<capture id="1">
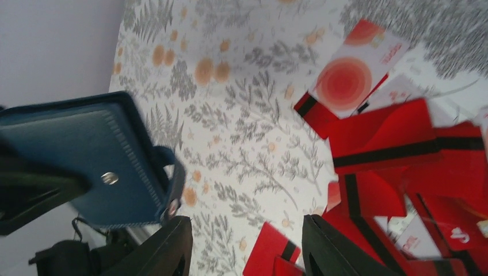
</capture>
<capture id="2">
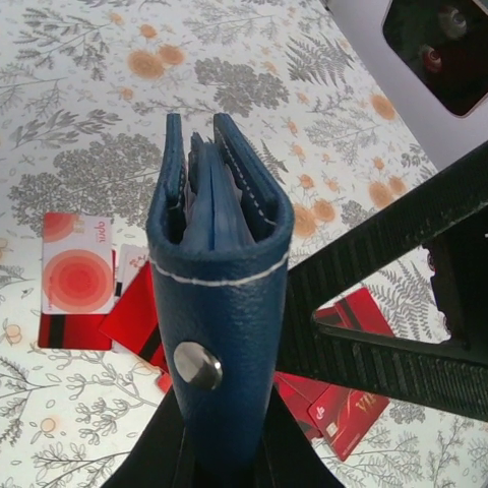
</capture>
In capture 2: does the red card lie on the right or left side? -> right
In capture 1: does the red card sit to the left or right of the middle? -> right
